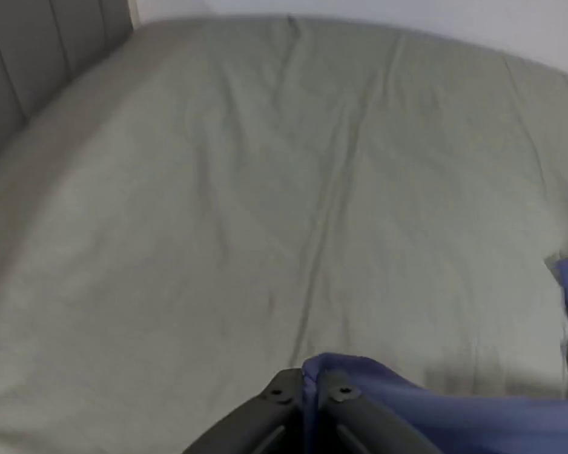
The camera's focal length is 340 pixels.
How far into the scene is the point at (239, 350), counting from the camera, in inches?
10.4 inches
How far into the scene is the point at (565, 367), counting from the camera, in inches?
9.2 inches
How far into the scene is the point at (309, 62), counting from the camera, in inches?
23.4 inches
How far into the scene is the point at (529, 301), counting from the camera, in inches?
11.1 inches
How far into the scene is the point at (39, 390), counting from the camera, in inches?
9.2 inches
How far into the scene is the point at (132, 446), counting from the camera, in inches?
8.3 inches
